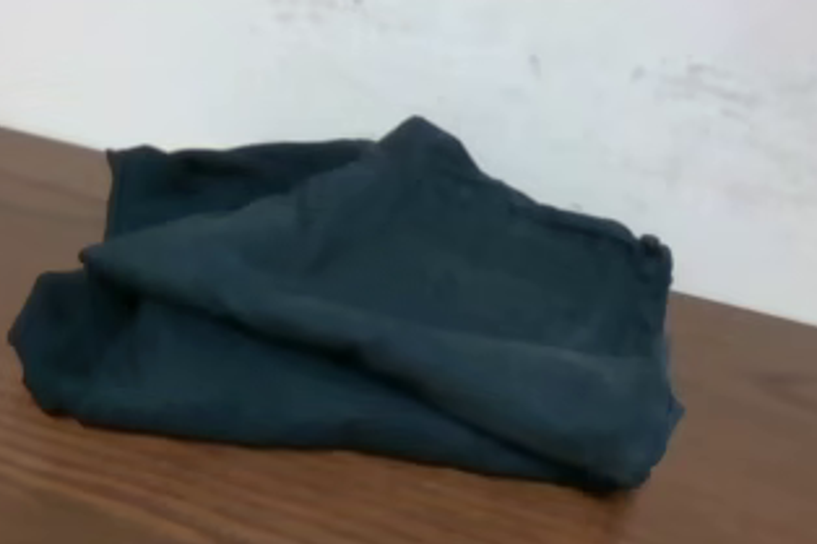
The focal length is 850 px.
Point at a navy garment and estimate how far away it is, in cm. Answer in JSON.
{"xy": [297, 334], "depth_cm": 37.1}
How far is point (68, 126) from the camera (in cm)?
61.8
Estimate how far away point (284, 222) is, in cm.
43.9
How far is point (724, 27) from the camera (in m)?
0.517
